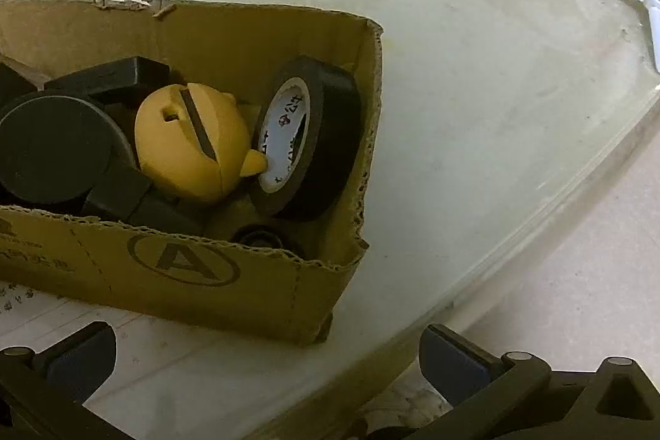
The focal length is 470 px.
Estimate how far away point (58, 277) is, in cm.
18.8
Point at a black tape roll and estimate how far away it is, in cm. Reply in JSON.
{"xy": [307, 132], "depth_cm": 18.1}
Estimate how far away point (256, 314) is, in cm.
17.8
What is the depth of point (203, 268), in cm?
15.3
